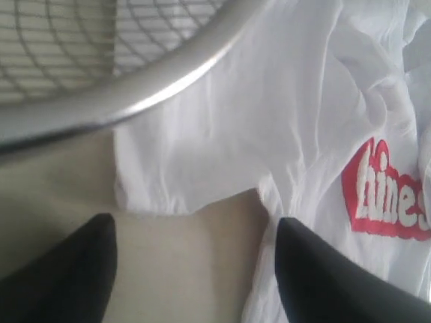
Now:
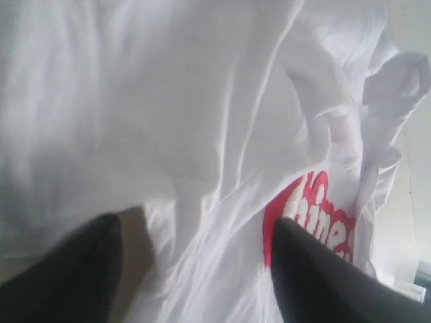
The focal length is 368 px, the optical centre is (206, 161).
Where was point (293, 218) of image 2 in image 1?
[364, 185]
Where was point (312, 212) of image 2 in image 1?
[380, 178]
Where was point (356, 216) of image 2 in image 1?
[421, 179]
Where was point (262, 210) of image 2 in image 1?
[339, 177]
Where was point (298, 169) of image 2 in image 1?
[364, 135]
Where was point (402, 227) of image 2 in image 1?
out of view
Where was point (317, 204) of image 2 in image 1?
[382, 171]
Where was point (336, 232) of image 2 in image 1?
[405, 196]
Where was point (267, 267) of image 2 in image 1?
[353, 224]
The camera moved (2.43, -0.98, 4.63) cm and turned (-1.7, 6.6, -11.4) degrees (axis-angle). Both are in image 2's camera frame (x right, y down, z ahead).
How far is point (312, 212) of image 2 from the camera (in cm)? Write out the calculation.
Same point in image 1: (380, 178)
Lens distortion: small
Without the rotation = (380, 178) rotated by (1.7, -6.6, 11.4) degrees = (325, 195)
Parallax in y = 195 - 212 = -17 px
Pixels from centre = 195 - 161 = 34 px
Depth = (focal length * move down - pixels from centre * move ahead) / parallax = (368 * (-0.98) - 34 * 4.63) / (-17) = (-360.64 - 157.42) / (-17) = -518.06 / (-17) = 30.5 cm
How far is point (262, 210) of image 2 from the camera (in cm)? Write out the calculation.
Same point in image 1: (339, 177)
Lens distortion: small
Without the rotation = (339, 177) rotated by (1.7, -6.6, 11.4) degrees = (288, 187)
Parallax in x = 288 - 262 = 26 px
Pixels from centre = 288 - 206 = 82 px
Depth = (focal length * move right - pixels from centre * move ahead) / parallax = (368 * 2.43 - 82 * 4.63) / 26 = (894.24 - 379.66) / 26 = 514.58 / 26 = 19.8 cm
